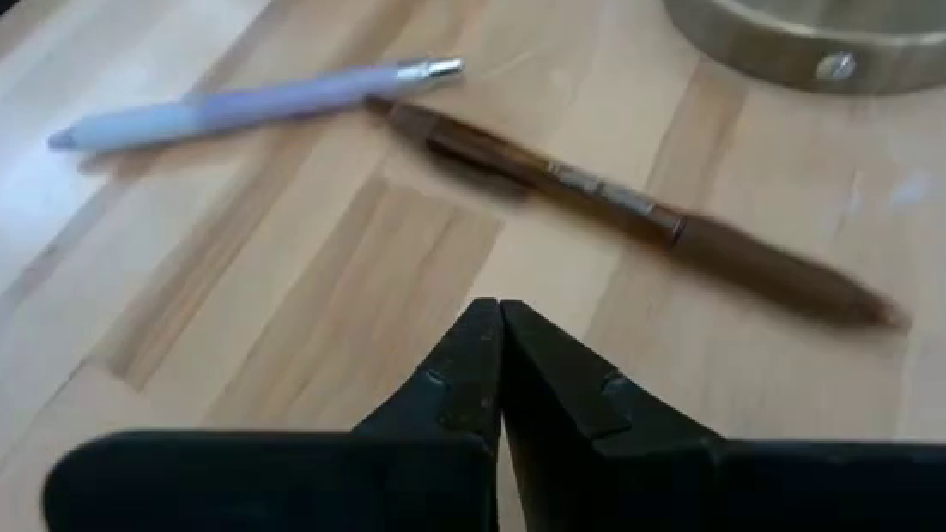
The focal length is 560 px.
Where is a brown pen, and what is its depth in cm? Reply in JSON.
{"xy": [800, 284], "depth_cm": 12.1}
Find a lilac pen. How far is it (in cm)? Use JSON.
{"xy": [163, 122], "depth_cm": 18.6}
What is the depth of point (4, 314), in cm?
17.1
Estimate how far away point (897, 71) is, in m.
0.140
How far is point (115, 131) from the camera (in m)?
0.188
